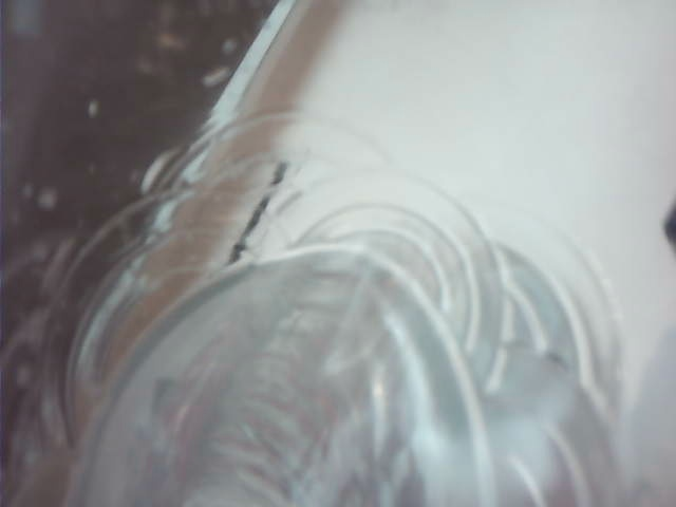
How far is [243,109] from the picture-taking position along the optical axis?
1.514ft

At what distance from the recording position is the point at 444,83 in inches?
11.72

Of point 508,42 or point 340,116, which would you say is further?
point 340,116

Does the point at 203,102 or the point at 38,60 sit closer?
the point at 38,60

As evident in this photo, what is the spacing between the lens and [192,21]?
430 mm

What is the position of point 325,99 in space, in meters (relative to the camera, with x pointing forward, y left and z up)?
(0.379, 0.017, 0.122)

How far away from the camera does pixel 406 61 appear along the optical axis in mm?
336

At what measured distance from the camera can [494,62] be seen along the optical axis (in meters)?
0.278

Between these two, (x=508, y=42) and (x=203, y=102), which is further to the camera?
(x=203, y=102)

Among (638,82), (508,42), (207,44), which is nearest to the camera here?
(638,82)

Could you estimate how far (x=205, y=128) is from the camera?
0.450 m

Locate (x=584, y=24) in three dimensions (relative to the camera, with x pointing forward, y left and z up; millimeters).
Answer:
(249, -123, 119)

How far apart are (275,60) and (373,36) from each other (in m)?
0.132

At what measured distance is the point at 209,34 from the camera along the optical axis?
1.460 ft

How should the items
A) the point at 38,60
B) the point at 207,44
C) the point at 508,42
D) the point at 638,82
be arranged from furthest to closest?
1. the point at 207,44
2. the point at 38,60
3. the point at 508,42
4. the point at 638,82

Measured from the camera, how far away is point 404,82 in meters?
0.325

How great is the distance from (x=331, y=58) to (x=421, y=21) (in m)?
0.089

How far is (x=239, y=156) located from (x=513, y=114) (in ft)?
0.812

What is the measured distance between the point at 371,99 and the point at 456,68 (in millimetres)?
66

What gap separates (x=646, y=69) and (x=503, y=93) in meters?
0.069

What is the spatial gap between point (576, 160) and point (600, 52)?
6.4 centimetres

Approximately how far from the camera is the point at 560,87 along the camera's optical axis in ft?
0.784

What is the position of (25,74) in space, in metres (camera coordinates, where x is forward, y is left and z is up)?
(0.341, 0.228, 0.128)
